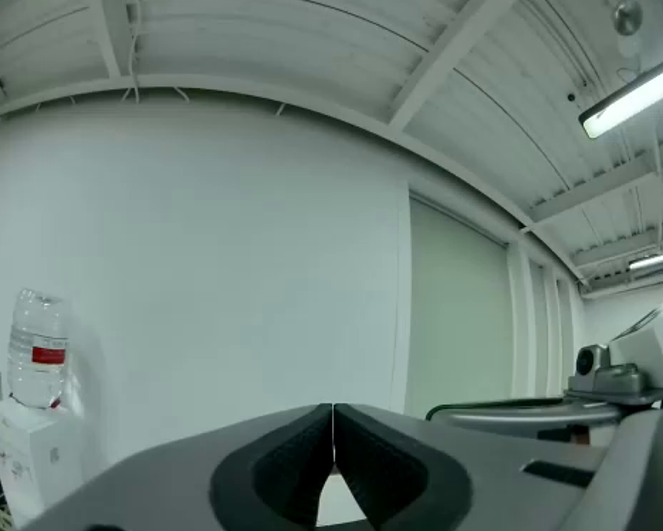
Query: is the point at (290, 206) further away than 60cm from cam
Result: yes
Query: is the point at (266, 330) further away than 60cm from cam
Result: yes
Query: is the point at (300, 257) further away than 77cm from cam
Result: yes
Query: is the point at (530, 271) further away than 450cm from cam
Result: no
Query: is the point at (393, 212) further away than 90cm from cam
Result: yes
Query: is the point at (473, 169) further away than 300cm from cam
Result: no
